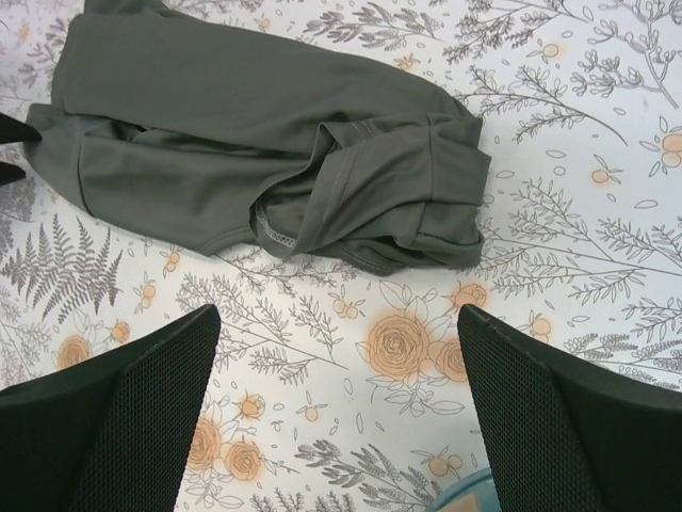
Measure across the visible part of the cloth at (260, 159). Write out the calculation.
True span ≈ 16.6 cm
Edge pixels: (238, 242), (293, 42)
Span in the image = √((293 - 238)² + (242 - 42)²) = 207 px
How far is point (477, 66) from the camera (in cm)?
28.2
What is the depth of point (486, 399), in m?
0.121
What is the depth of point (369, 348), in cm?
28.1
